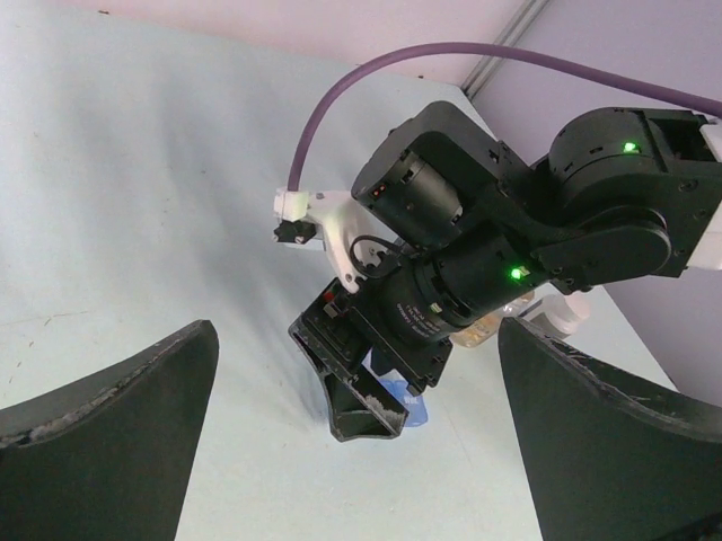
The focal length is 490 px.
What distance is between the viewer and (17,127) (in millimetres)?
415

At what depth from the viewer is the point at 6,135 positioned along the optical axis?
406 millimetres

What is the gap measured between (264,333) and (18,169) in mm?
241

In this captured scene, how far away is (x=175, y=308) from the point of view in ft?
1.28

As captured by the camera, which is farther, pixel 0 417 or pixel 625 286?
pixel 625 286

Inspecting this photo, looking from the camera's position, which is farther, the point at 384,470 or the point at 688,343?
the point at 688,343

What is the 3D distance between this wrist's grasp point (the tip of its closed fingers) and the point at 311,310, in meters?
0.16

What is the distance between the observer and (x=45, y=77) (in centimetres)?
46.4

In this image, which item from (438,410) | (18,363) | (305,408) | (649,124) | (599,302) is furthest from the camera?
(599,302)

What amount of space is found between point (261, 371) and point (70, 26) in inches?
17.12

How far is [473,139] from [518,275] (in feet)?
0.26

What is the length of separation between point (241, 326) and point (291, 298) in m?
0.06

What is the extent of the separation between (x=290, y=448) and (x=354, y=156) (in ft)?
1.29

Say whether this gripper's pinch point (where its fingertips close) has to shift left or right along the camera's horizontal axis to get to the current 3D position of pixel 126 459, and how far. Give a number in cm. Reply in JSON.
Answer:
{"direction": "left", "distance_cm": 4.4}

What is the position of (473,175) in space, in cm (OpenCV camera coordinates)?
(5.7, -4.8, 24.5)

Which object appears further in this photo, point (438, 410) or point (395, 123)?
point (395, 123)

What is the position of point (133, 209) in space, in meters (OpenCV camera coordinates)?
(-0.199, -0.054, 0.425)

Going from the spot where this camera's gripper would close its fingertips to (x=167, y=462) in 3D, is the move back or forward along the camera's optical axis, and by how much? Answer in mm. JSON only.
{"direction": "back", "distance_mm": 36}

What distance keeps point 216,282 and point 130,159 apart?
0.491 feet

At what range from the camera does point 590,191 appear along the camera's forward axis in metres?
0.23

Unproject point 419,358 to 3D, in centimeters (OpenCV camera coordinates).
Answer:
(3.9, 5.9, 32.3)

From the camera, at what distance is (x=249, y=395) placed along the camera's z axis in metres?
0.38

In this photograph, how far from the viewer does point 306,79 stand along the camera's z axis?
2.253 feet

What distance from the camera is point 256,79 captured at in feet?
2.07

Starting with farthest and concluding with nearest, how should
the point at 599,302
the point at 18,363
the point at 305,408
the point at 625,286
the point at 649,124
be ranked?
1. the point at 625,286
2. the point at 599,302
3. the point at 305,408
4. the point at 18,363
5. the point at 649,124

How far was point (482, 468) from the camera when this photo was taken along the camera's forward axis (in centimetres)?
44.7

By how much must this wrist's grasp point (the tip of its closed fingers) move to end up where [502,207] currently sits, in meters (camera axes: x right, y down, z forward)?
(0.074, -0.051, 0.098)
